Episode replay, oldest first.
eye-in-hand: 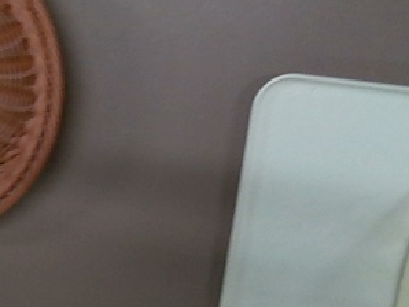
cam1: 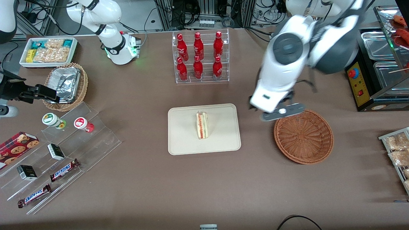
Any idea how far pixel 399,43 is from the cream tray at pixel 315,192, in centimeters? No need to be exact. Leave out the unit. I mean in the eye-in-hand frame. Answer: 15
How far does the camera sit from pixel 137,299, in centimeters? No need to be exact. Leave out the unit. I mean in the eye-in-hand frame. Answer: 53
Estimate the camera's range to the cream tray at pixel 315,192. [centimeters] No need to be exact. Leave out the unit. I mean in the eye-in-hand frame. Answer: 51
